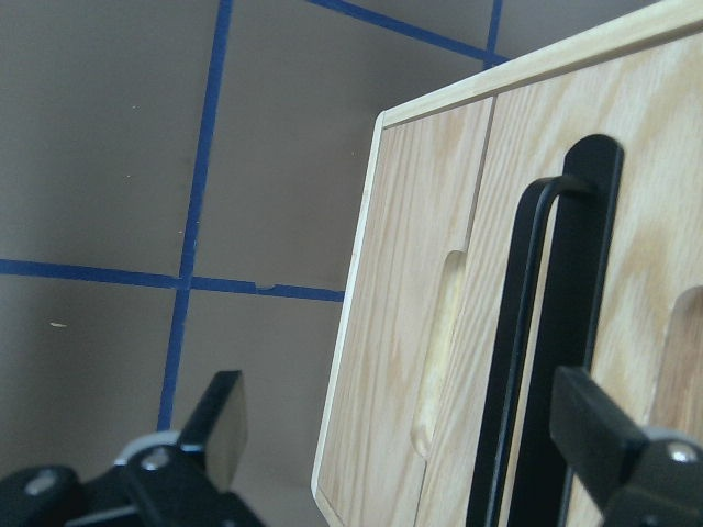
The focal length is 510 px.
fingertips to the handle @ (x=587, y=187) = 0.12 m
